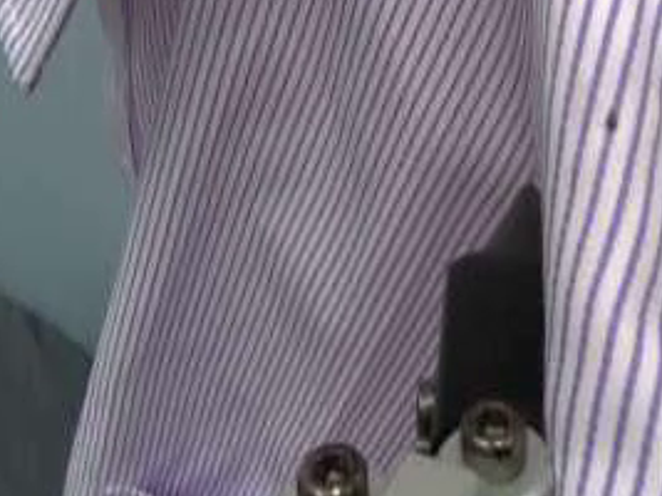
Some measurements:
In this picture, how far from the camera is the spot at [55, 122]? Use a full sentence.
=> The distance between the camera and the spot at [55, 122] comes out to 80.7 cm.
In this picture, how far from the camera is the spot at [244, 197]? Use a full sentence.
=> The distance between the camera and the spot at [244, 197] comes out to 18.8 cm.
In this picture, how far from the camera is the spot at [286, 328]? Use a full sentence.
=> The distance between the camera and the spot at [286, 328] comes out to 19.8 cm.
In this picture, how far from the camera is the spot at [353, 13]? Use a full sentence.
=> The distance between the camera and the spot at [353, 13] comes out to 16.8 cm.
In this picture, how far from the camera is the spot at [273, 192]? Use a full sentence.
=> The distance between the camera and the spot at [273, 192] comes out to 18.6 cm.
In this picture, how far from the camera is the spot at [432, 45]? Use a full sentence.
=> The distance between the camera and the spot at [432, 45] comes out to 16.3 cm.
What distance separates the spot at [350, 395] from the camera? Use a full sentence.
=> The z-distance from the camera to the spot at [350, 395] is 19.6 cm.
